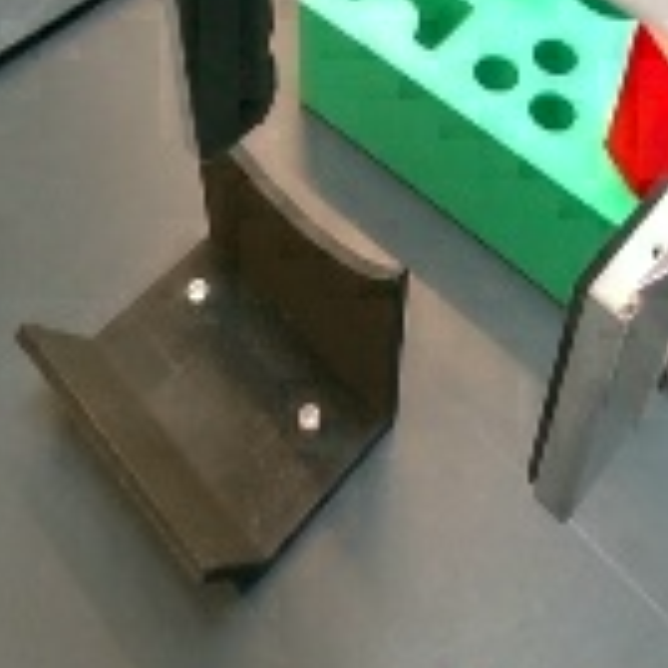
> From the viewpoint of this shot, is the point at (191, 2) under 200 mm away? Reply YES or NO.
YES
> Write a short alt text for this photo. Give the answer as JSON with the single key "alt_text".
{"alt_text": "A dark holder with two shiny screws on a grey surface, near a green block with holes and part of a red object."}
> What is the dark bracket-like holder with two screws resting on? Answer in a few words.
A flat grey surface
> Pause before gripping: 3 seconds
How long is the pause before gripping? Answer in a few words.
3 seconds
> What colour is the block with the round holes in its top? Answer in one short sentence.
The block with round holes is green.
